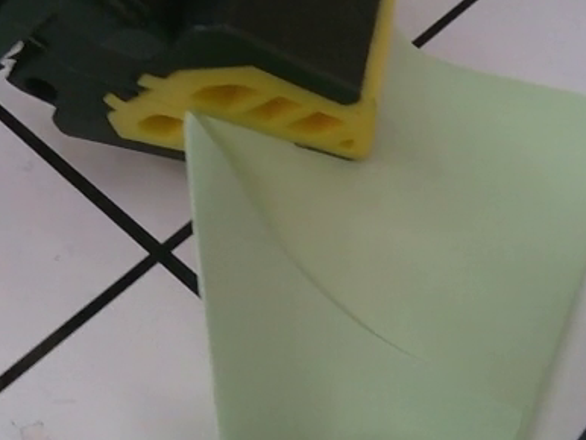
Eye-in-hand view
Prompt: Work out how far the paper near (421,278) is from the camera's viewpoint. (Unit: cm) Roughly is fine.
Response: 14 cm from the camera.

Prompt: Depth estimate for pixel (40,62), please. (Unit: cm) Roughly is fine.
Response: Approximately 10 cm.

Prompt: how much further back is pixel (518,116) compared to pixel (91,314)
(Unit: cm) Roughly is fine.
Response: About 3 cm further away.

